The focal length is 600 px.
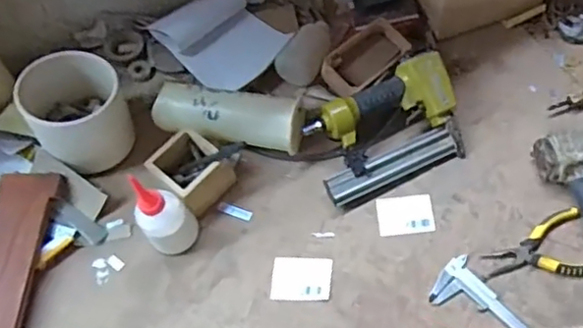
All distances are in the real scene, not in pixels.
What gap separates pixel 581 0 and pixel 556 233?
503 millimetres

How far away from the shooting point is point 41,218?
0.899m

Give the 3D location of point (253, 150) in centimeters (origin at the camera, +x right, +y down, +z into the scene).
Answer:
(-5.6, -2.1, 93.3)

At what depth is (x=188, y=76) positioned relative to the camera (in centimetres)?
105.6

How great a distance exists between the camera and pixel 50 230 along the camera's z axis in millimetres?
894

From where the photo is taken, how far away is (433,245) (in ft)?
2.715

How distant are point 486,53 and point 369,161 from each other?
13.37 inches

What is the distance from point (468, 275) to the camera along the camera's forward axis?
2.607 ft

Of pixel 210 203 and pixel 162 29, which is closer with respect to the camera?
pixel 210 203

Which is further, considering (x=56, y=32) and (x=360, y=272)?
(x=56, y=32)

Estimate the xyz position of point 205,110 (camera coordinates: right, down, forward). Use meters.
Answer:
(-0.123, -0.080, 0.902)

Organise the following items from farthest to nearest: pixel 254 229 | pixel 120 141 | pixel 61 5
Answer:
pixel 61 5 > pixel 120 141 > pixel 254 229

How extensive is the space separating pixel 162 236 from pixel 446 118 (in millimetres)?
439

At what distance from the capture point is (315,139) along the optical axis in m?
0.921

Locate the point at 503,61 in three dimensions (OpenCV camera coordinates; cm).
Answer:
(37.6, -18.2, 101.0)

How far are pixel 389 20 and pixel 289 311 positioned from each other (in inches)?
20.19

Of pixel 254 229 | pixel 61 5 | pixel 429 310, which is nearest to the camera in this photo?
pixel 429 310

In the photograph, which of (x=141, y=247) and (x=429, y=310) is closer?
(x=429, y=310)

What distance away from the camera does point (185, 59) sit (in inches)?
40.81

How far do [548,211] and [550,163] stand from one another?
71 mm

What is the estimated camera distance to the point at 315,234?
855 millimetres

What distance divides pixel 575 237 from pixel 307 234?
38.2cm

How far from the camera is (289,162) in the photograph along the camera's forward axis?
0.926 meters
